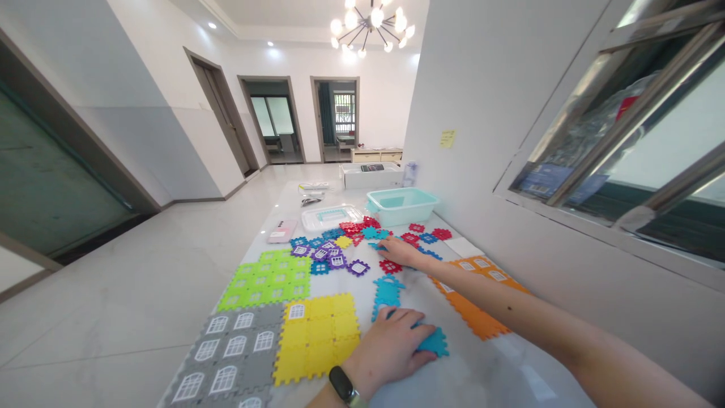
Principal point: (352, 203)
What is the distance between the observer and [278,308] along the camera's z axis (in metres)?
0.380

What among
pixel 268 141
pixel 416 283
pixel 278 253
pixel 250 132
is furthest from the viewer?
pixel 268 141

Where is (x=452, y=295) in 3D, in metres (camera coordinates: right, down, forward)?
(0.226, 0.275, 0.396)

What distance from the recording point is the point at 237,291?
0.422 meters

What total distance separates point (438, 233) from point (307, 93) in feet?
13.123

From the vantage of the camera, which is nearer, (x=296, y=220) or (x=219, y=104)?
(x=296, y=220)

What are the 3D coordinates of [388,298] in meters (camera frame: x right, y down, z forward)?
(0.080, 0.283, 0.393)

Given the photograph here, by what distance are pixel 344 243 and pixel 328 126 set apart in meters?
7.654

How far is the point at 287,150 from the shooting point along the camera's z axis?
23.399 ft

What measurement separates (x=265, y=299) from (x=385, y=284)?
28.3 centimetres

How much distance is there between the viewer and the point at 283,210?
30.92 inches

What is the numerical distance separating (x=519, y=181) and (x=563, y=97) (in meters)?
0.222

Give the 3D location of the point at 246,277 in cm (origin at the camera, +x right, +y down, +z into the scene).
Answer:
(-28.2, 25.9, 46.2)

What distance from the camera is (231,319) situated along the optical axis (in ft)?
1.190

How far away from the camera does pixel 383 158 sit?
156.51 inches

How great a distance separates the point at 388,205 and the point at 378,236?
0.721 feet

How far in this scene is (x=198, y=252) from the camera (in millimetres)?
1810

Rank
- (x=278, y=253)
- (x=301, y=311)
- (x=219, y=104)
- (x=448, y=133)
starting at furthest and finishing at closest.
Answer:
(x=219, y=104)
(x=448, y=133)
(x=278, y=253)
(x=301, y=311)

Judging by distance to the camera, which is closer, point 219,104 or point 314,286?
point 314,286

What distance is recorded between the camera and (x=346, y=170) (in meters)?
1.120

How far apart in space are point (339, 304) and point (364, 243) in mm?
231

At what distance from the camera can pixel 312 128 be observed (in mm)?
3778

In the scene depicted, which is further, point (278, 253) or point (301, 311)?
point (278, 253)
